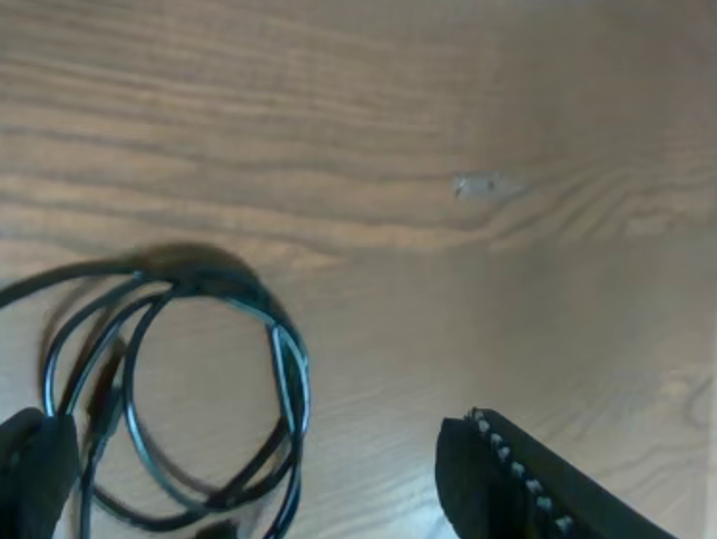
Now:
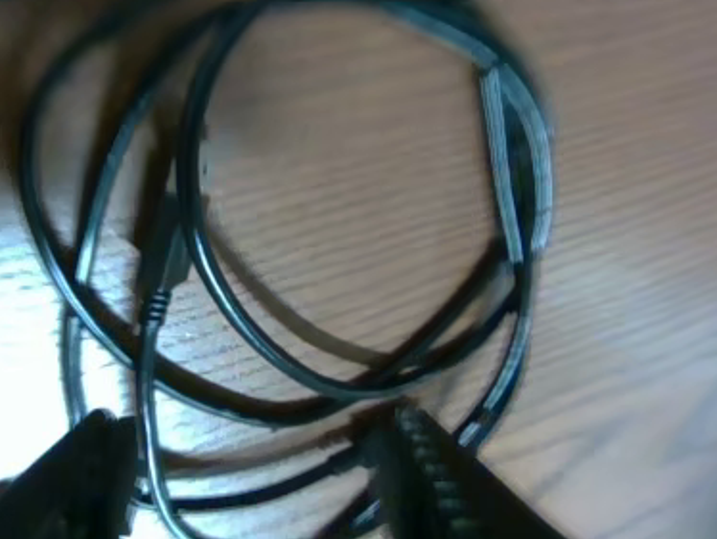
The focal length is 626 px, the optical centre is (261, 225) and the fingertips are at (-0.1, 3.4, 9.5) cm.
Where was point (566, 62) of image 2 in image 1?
[313, 321]
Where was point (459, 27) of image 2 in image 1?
[256, 308]
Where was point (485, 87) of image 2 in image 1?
[273, 335]
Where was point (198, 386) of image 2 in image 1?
[114, 502]
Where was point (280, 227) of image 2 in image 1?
[163, 407]
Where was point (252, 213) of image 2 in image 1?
[149, 399]
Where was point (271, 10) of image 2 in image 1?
[173, 300]
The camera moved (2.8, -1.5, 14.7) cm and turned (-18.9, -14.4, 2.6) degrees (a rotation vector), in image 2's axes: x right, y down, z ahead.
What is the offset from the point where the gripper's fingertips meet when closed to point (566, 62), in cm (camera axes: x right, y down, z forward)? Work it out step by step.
Match in image 1: (313, 321)
Lens distortion: small
Without the rotation = (313, 321) rotated by (18.9, 14.4, -2.6) degrees = (480, 105)
Shift in x = 480 − 566 = -86 px
Pixels from centre = 480 − 261 = 219 px
Depth = (focal length × move right − pixels from centre × move ahead) / shift = (626 × 2.8 − 219 × 14.7) / (-86) = (1752.8 − 3219.3) / (-86) = -1466.5 / (-86) = 17.1 cm
Right of the camera = (x − centre x) × depth / focal length = (566 − 261) × 17.1 / 626 = 8.3 cm
Down from the camera = (y − centre y) × depth / focal length = (62 − 225) × 17.1 / 626 = -4.5 cm
Offset = (right, down, depth) − fingertips = (8.3, -4.5, 17.1) − (-0.1, 3.4, 9.5) = (8.4, -7.9, 7.6) cm
If I closed now, would that point be between the fingertips? no
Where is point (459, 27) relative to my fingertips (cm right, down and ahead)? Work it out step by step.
Match in image 1: (256, 308)
Lens distortion: small
Without the rotation = (256, 308) rotated by (18.9, 14.4, -2.6) degrees = (418, 94)
Shift in y = 94 − 27 = 67 px
Pixels from centre = 94 − 225 = -131 px
Depth = (focal length × move down − pixels from centre × move ahead) / shift = (626 × (-1.5) − (-131) × 14.7) / 67 = (-939 − (-1925.7)) / 67 = 986.7 / 67 = 14.7 cm
Right of the camera = (x − centre x) × depth / focal length = (459 − 261) × 14.7 / 626 = 4.6 cm
Down from the camera = (y − centre y) × depth / focal length = (27 − 225) × 14.7 / 626 = -4.6 cm
Offset = (right, down, depth) − fingertips = (4.6, -4.6, 14.7) − (-0.1, 3.4, 9.5) = (4.7, -8.0, 5.2) cm
If I closed now, would that point be between the fingertips? no
